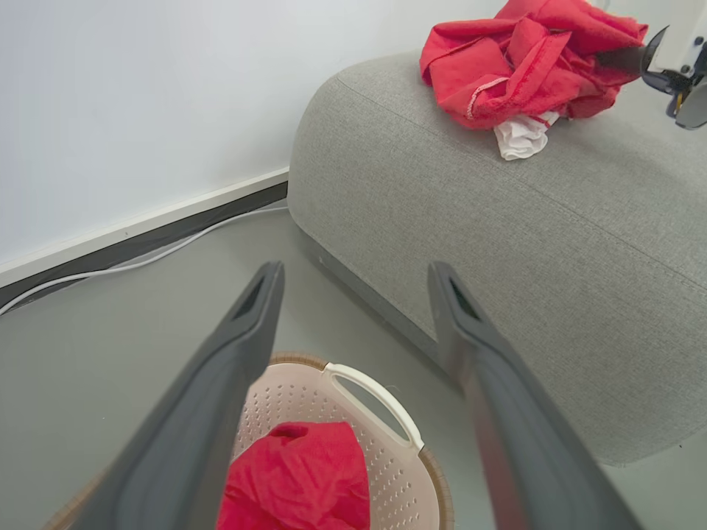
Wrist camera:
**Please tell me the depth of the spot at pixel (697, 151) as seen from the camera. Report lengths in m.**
Approximately 0.372 m.

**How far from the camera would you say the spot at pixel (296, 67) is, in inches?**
Approximately 21.5 in.

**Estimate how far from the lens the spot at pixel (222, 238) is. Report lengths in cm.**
Approximately 58.7 cm.

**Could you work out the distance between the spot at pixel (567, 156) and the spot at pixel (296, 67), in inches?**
Approximately 16.5 in.

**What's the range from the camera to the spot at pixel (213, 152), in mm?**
Approximately 529 mm.

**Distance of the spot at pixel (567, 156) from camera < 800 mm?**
Yes.

